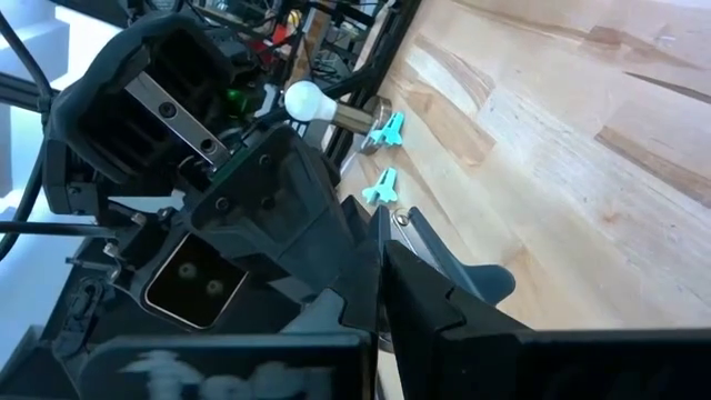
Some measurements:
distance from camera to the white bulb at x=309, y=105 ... 53.3 centimetres
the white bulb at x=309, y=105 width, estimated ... 7.5 centimetres
